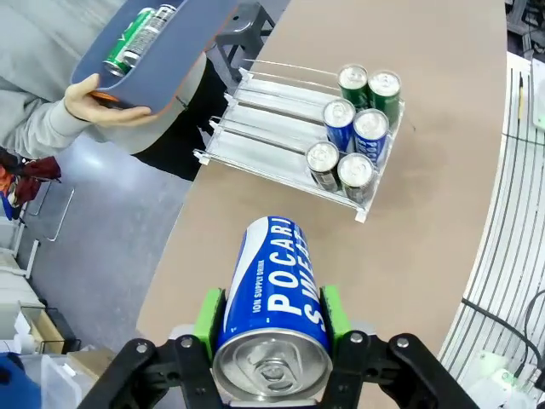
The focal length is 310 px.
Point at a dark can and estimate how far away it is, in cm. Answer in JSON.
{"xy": [322, 155], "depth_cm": 46.0}
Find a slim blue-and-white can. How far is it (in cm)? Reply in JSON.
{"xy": [271, 358], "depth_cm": 10.6}
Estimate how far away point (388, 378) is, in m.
0.097
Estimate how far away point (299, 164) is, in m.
0.595
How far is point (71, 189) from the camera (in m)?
2.119
